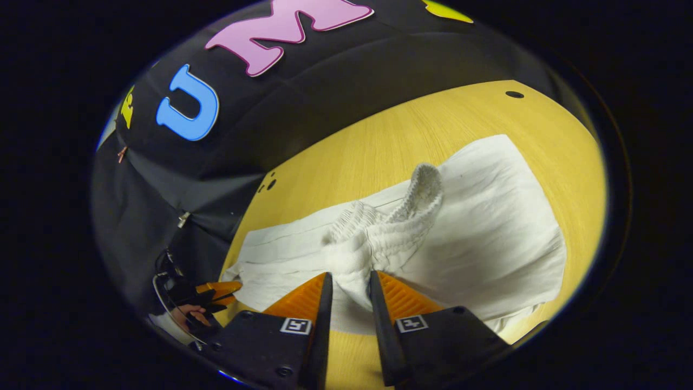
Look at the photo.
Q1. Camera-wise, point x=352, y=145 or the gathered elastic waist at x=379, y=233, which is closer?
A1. the gathered elastic waist at x=379, y=233

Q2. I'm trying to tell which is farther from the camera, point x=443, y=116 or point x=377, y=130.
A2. point x=377, y=130

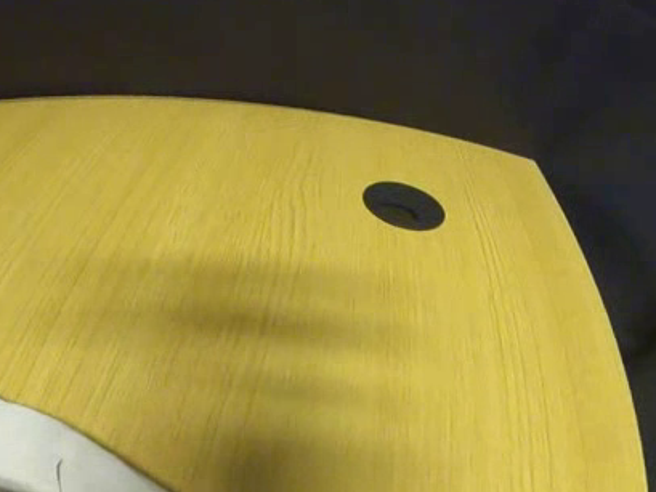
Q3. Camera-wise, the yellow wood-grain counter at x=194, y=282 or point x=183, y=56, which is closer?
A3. the yellow wood-grain counter at x=194, y=282

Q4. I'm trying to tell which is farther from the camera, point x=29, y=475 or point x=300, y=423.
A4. point x=300, y=423

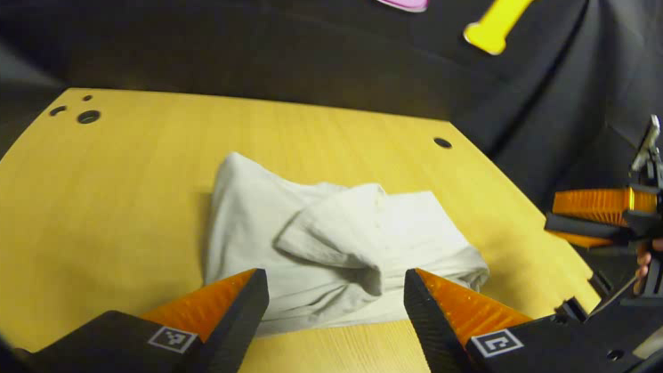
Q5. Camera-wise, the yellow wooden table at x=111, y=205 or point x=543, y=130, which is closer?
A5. the yellow wooden table at x=111, y=205

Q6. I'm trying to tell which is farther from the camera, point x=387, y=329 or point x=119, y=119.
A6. point x=119, y=119

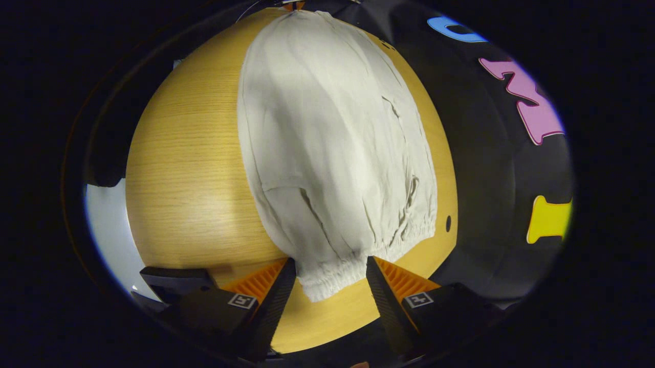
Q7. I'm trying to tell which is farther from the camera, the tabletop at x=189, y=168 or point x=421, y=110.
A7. point x=421, y=110

